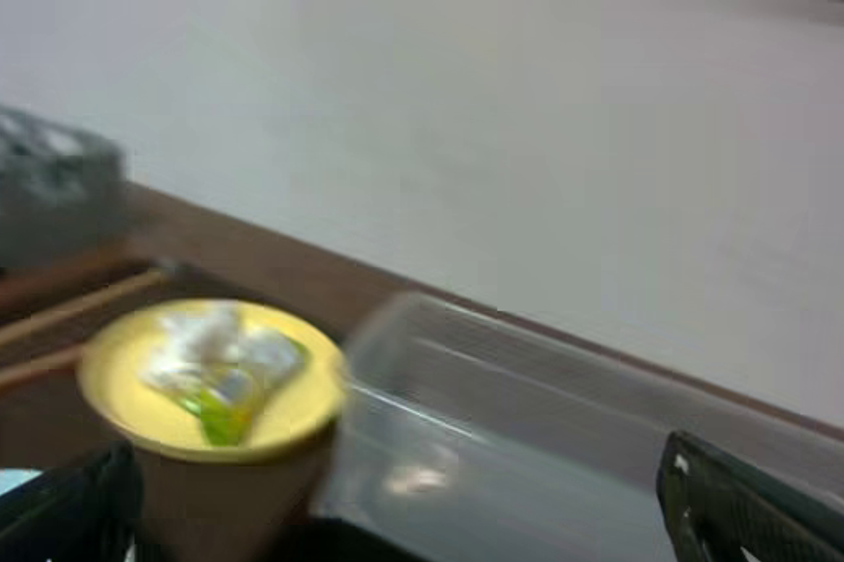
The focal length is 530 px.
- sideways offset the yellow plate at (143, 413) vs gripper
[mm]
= left by 166
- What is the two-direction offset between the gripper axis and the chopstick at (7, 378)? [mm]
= left by 262, down by 132
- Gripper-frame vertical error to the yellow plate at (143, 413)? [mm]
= down by 150
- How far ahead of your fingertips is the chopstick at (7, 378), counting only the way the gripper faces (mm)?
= 225
